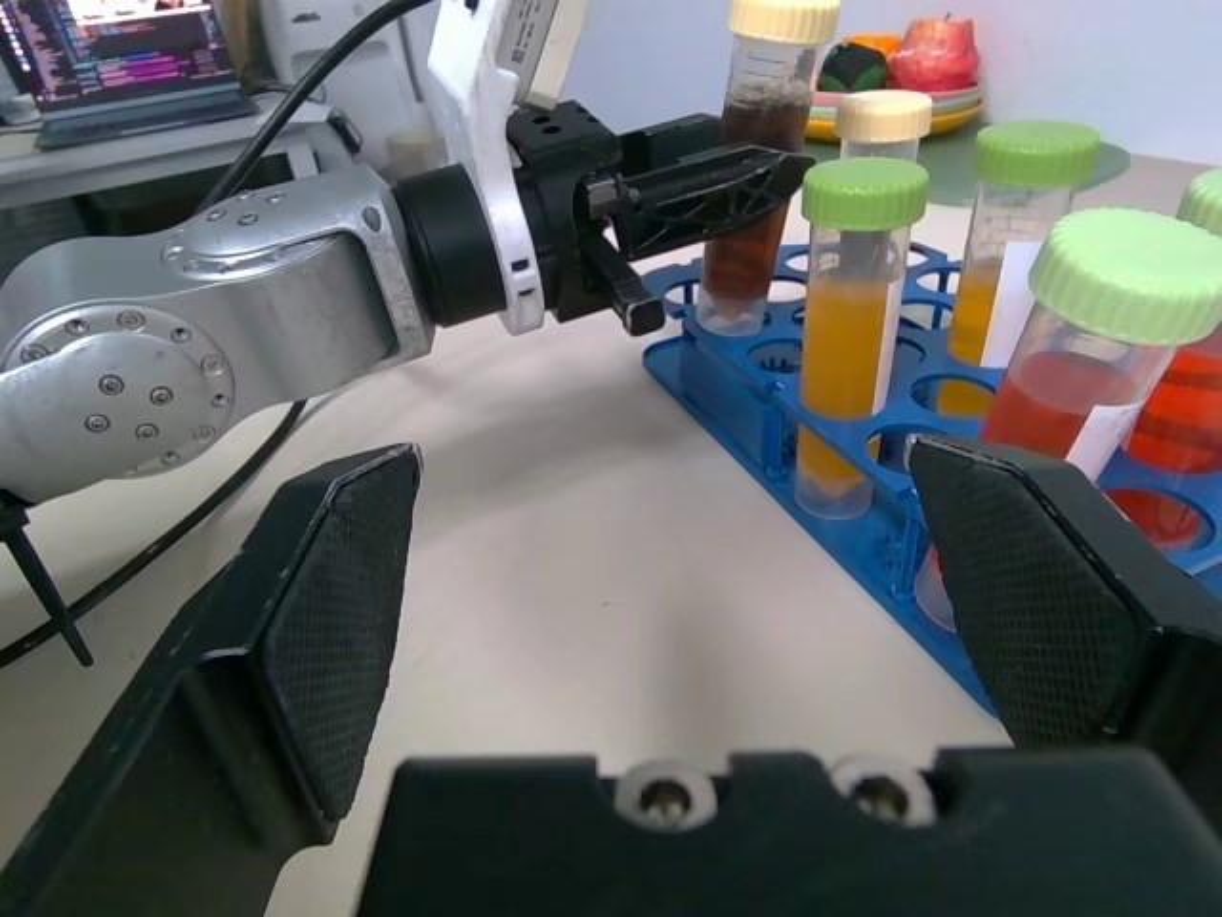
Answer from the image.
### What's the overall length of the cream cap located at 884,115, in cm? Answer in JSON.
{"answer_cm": 3.5}

